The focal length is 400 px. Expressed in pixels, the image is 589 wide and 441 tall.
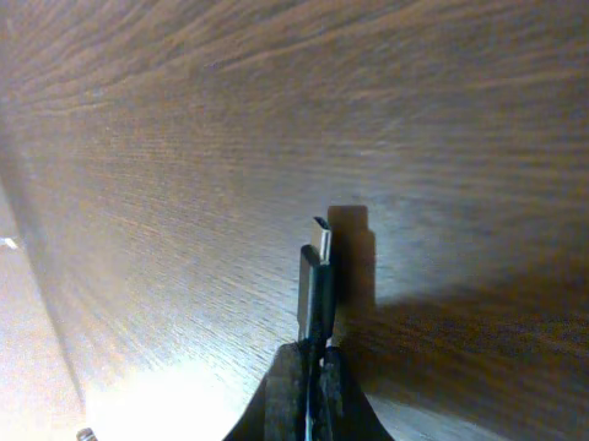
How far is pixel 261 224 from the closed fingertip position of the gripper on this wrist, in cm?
3.8

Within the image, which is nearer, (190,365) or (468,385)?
(468,385)

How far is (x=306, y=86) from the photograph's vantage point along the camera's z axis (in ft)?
0.262

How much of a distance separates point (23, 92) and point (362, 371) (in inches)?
13.31

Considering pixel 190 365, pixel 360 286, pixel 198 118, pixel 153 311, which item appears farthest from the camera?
pixel 153 311

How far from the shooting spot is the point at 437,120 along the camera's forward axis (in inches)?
2.36

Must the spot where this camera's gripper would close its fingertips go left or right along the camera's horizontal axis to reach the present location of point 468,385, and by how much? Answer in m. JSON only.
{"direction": "right", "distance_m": 0.025}

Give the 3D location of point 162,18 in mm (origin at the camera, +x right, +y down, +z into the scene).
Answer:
(-38, -59, 117)

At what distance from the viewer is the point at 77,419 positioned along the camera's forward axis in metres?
0.783

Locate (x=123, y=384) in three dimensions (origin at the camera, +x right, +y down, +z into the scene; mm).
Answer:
(-141, 135, 336)

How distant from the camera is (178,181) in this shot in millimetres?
139

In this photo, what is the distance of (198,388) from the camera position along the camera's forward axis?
189mm

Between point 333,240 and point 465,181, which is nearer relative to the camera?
point 465,181

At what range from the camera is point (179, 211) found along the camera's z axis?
14.6 cm

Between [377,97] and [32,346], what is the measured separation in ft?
2.788

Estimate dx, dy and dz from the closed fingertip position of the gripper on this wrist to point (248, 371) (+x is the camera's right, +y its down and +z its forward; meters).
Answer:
(-0.021, 0.018, 0.044)

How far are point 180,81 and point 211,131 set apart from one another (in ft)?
0.065

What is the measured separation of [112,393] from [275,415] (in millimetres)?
410

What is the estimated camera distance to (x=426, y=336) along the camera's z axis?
7.3cm

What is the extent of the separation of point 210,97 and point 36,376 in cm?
82.8

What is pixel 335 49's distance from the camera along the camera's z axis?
0.235 feet

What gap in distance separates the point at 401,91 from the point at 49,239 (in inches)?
17.90

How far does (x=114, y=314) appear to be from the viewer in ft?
0.932

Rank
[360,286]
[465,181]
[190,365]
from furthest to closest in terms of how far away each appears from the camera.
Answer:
[190,365] > [360,286] > [465,181]

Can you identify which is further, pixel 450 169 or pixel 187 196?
pixel 187 196

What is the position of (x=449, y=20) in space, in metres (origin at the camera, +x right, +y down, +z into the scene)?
(0.022, -0.028, 0.054)

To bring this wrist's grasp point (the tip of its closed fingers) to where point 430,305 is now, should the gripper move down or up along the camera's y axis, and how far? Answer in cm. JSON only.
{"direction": "up", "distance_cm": 1.9}
